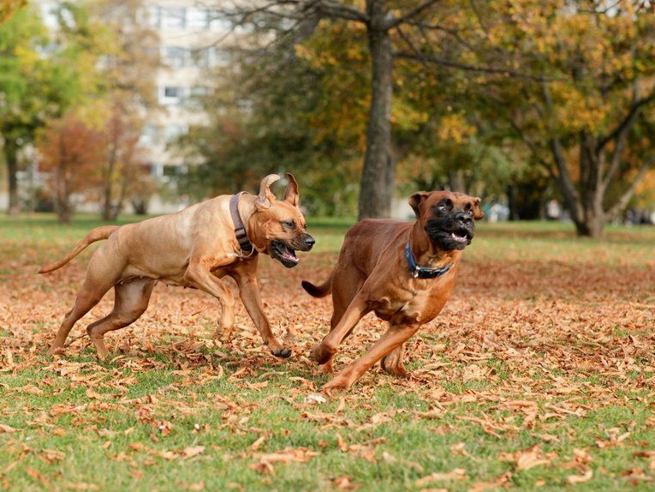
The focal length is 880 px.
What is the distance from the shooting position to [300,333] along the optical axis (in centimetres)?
903

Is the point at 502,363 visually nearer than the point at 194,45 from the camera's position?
Yes

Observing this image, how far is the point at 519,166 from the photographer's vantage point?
147ft

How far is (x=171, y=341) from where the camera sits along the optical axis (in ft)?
27.8

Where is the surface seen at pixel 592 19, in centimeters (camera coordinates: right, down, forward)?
(714, -610, 2406)

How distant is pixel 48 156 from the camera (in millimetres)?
35005

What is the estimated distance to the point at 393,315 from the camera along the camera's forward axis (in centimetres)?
635

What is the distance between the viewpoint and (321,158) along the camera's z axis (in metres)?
38.1

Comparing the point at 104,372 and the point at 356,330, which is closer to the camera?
the point at 104,372

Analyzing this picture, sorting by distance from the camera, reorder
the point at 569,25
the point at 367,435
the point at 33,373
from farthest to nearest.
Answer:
the point at 569,25 > the point at 33,373 > the point at 367,435

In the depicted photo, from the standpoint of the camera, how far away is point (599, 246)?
79.5 ft

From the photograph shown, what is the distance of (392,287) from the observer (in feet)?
20.2

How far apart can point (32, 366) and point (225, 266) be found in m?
1.80

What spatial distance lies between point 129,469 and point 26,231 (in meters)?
24.5

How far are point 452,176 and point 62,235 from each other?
27327 mm

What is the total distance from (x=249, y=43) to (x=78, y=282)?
1357cm

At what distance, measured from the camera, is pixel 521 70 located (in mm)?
21566

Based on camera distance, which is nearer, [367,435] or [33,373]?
[367,435]

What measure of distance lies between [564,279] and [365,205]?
6598 mm

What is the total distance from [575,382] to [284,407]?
2317 mm

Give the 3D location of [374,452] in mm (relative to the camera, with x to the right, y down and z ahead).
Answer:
(255, 1115, 4771)

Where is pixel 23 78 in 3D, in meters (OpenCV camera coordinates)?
(-13.46, -7.42, 38.65)

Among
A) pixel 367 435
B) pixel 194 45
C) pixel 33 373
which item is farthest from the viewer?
pixel 194 45
